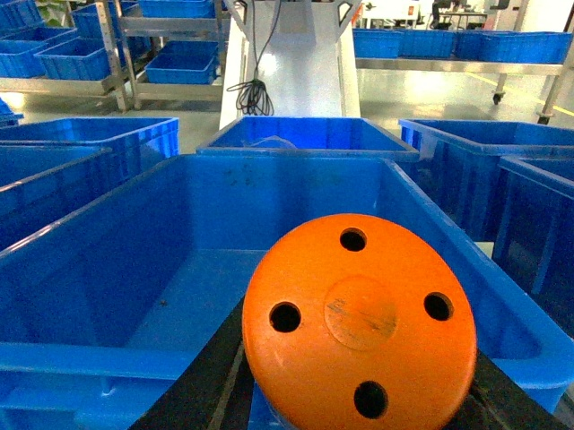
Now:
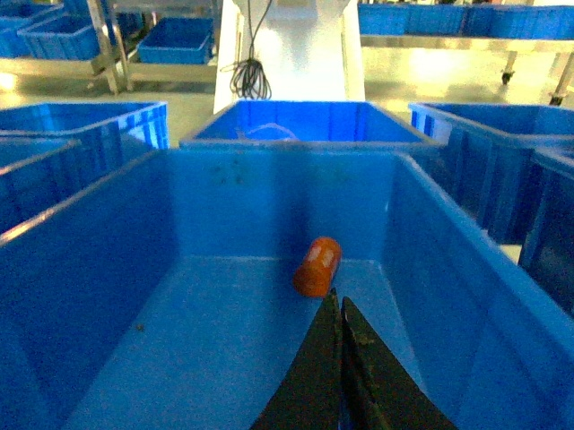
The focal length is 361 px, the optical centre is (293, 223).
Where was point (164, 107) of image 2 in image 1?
[176, 122]
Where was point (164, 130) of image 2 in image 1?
[176, 143]
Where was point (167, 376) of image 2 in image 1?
[189, 338]
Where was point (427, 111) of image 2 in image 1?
[414, 126]
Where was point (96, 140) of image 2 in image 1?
[121, 148]
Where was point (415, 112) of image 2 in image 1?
[405, 127]
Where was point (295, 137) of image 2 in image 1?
[295, 147]
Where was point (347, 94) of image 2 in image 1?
[343, 112]
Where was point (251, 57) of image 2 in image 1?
[255, 78]
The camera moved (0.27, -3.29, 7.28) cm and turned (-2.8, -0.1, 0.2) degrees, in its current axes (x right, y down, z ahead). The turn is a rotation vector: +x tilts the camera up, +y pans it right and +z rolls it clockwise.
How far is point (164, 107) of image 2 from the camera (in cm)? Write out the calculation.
In image 1: (176, 122)
Lens distortion: small
Without the rotation = (176, 122) rotated by (2.8, 0.1, -0.2) degrees = (175, 103)
Disparity in x = 175 - 164 = 11 px
Pixels from centre = 175 - 293 = -118 px
Depth = (focal length * move right - pixels from centre * move ahead) / disparity = (361 * 0.27 - (-118) * 7.28) / 11 = (97.47 - (-859.04)) / 11 = 956.51 / 11 = 87.0 cm
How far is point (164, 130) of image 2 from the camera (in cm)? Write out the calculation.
In image 1: (176, 143)
Lens distortion: small
Without the rotation = (176, 143) rotated by (2.8, 0.1, -0.2) degrees = (175, 125)
Disparity in x = 175 - 164 = 11 px
Pixels from centre = 175 - 293 = -118 px
Depth = (focal length * move right - pixels from centre * move ahead) / disparity = (361 * 0.27 - (-118) * 7.28) / 11 = (97.47 - (-859.04)) / 11 = 956.51 / 11 = 87.0 cm
